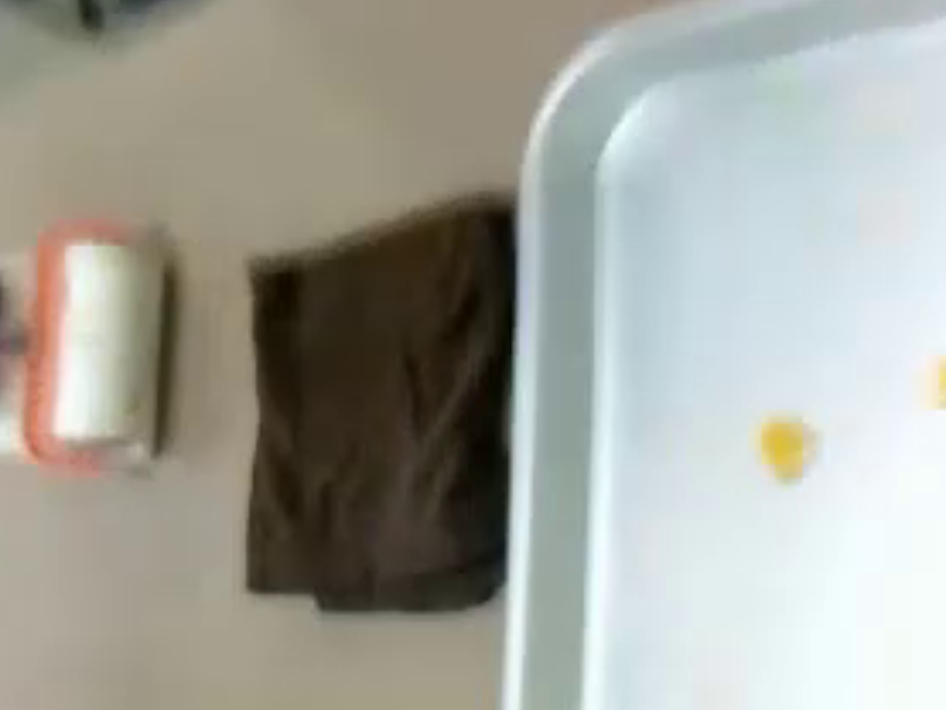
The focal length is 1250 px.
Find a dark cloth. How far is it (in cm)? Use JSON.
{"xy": [384, 332], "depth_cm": 51.6}
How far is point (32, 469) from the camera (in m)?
0.767
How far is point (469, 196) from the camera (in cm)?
50.3
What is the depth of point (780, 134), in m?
0.394
